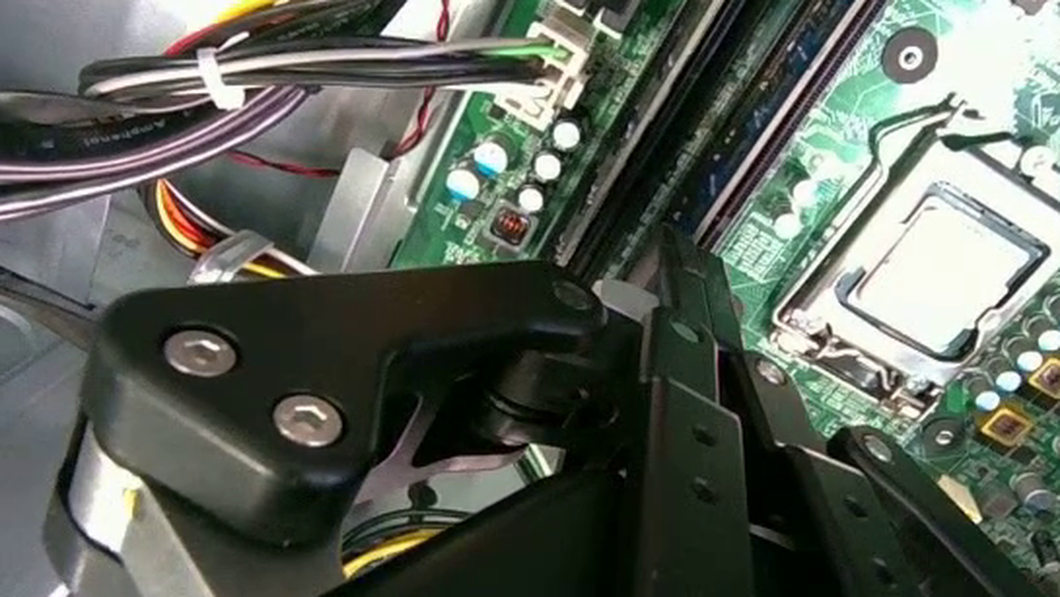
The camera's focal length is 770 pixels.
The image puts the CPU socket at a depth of 18.1 cm.
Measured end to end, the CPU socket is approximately 7.3 cm.
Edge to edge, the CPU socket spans 5.2 cm.
